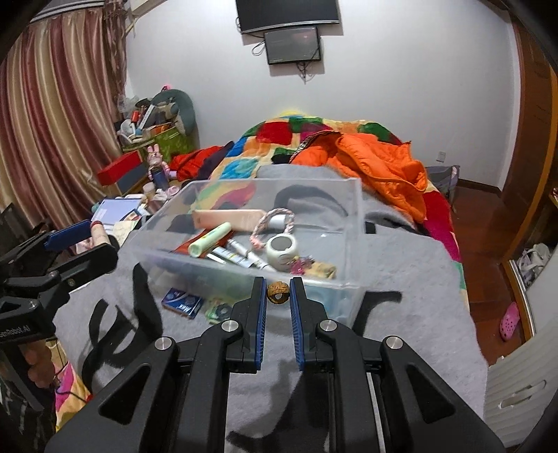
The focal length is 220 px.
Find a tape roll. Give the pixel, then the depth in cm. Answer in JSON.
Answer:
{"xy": [283, 247], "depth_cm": 25.1}

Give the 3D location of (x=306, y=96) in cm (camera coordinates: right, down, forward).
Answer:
(24.3, -104.9, 142.8)

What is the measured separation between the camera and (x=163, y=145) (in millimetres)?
1486

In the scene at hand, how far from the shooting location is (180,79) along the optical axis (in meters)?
1.46

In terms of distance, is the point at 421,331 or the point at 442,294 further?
the point at 442,294

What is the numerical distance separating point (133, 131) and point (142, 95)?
466 mm

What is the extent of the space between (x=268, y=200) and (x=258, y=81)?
1.60m

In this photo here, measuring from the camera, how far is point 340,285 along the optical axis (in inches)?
5.48

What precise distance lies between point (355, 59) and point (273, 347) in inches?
69.00

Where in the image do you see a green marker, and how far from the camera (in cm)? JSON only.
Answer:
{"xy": [209, 239], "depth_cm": 23.2}

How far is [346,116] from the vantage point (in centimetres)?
145.9

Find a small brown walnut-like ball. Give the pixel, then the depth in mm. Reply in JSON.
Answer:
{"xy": [278, 292], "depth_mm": 120}

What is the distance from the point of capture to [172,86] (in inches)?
59.58

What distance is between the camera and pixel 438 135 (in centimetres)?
127.8

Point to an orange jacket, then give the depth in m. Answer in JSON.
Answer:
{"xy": [377, 164], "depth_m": 0.437}

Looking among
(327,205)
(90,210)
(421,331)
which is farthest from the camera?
(90,210)

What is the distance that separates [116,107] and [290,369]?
2.42m

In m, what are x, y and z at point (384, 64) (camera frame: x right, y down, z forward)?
(0.807, -1.223, 1.066)

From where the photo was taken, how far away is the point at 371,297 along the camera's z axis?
0.654 ft

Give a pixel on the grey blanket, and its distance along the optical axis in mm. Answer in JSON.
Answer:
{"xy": [401, 279], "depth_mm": 207}

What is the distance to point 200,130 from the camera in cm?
179.8

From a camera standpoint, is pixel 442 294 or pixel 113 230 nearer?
pixel 442 294
